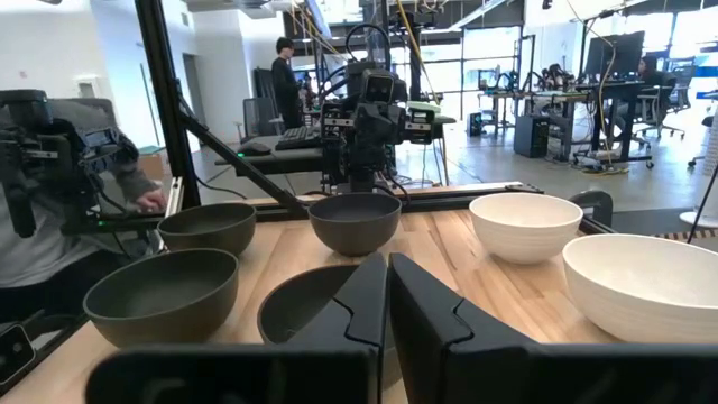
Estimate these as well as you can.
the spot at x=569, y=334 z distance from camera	375 mm
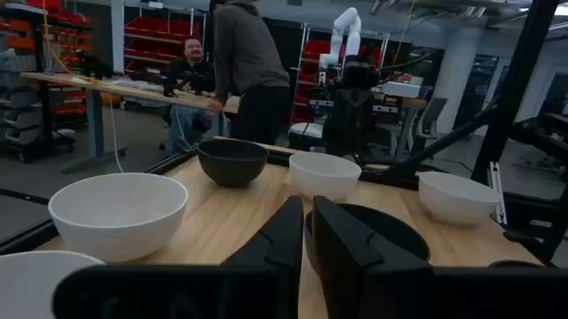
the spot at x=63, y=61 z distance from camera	2882 mm
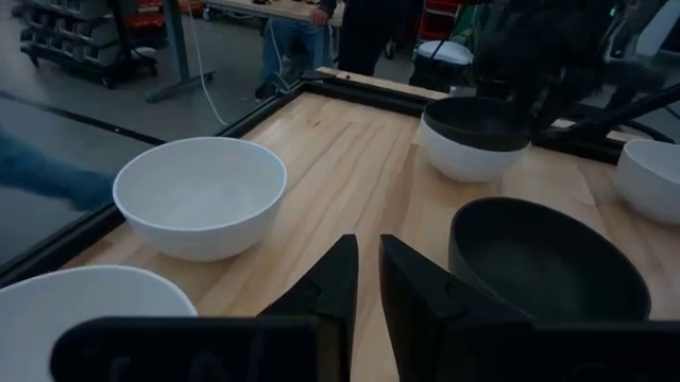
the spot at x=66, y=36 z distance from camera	2989 mm
